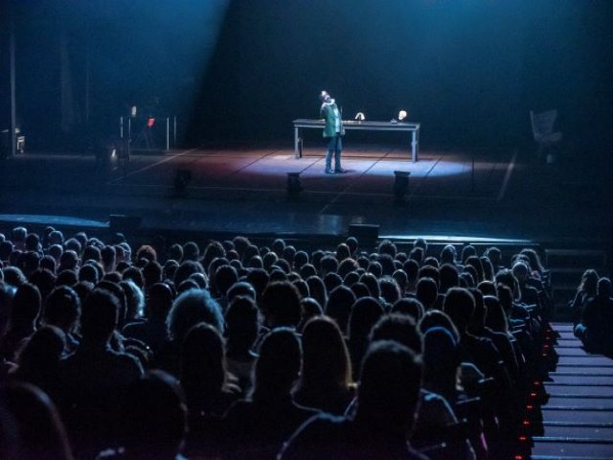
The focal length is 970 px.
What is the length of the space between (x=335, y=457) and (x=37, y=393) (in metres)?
0.99

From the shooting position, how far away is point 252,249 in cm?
928

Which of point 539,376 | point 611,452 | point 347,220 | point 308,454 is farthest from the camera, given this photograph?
point 347,220

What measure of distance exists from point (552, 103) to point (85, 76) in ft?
38.2

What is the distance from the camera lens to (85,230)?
13.5m

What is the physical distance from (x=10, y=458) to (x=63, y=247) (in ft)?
23.4

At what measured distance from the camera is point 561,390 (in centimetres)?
763

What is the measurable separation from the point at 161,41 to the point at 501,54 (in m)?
8.79

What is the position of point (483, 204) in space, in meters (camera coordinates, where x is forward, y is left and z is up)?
(15.77, -2.86, 0.41)

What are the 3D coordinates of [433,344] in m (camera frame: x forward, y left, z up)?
(4.31, -0.56, -0.51)

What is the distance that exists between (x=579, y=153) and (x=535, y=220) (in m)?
7.89

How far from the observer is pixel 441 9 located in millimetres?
24781

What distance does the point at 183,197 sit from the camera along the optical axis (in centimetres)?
1634

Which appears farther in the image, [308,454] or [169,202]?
[169,202]

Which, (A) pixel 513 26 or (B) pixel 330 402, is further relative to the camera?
(A) pixel 513 26

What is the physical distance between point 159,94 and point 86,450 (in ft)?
74.0

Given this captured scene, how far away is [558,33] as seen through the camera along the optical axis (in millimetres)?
23453

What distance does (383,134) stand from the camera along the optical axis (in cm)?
2542

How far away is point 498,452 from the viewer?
16.4ft

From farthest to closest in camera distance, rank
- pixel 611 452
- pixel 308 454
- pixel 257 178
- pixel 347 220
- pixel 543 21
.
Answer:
1. pixel 543 21
2. pixel 257 178
3. pixel 347 220
4. pixel 611 452
5. pixel 308 454

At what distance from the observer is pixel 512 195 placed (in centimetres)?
1661

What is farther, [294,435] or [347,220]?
[347,220]

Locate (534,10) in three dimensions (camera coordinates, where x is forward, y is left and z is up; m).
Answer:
(23.70, -5.57, 5.36)
